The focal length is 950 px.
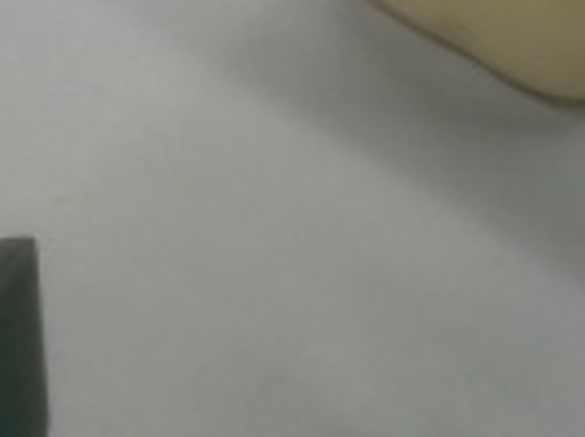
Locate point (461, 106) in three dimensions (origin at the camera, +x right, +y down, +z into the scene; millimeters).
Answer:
(35, -23, 195)

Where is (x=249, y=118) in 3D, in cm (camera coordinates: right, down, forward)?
(-0.9, -2.0, 19.5)

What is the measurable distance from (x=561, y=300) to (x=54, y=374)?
0.090 meters

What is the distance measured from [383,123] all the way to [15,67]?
81 millimetres

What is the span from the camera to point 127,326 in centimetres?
16.8

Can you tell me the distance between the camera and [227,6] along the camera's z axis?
8.40 inches

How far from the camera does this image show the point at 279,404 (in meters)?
0.159

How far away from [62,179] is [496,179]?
0.085 metres

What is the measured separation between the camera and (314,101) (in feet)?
0.645

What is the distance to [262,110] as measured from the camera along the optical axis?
7.72 inches

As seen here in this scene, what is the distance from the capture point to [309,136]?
7.54 inches

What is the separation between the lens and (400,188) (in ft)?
0.602

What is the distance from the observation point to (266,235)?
0.585 feet

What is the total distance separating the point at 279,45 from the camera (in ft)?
0.676

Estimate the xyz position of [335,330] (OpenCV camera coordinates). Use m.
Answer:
(0.008, 0.020, 0.166)
